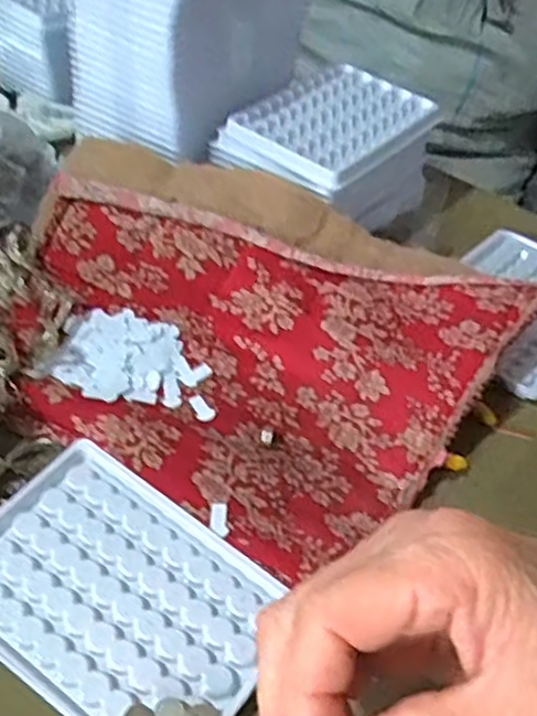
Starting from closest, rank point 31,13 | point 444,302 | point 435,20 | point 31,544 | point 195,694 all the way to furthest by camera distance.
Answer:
point 195,694 → point 31,544 → point 444,302 → point 31,13 → point 435,20

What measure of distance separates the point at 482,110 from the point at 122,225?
1.32 meters

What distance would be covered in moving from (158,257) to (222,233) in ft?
0.13

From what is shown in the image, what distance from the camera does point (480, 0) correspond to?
148.1 cm

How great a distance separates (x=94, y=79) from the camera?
484 mm

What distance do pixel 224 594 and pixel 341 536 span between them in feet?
0.21

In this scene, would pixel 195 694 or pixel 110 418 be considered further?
pixel 110 418

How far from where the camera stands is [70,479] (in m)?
0.33

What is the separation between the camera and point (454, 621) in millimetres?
190

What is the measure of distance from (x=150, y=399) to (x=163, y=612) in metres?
0.12

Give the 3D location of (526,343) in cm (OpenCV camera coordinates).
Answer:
(15.0, -0.7, 44.4)

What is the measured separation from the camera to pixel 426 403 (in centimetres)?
37.5

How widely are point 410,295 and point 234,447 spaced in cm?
13.8

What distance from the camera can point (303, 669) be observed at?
18.8 centimetres

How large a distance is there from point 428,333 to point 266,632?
22.7cm

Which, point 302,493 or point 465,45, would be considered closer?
point 302,493

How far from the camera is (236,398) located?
1.285 feet

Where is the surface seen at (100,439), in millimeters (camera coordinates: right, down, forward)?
(-82, 40, 356)

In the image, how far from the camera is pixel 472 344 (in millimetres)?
389

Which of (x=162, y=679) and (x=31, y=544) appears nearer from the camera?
(x=162, y=679)

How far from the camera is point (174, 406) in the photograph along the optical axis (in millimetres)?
386

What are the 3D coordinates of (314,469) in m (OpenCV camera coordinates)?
(0.023, 0.055, 0.365)

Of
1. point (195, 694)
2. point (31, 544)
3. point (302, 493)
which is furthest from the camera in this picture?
point (302, 493)
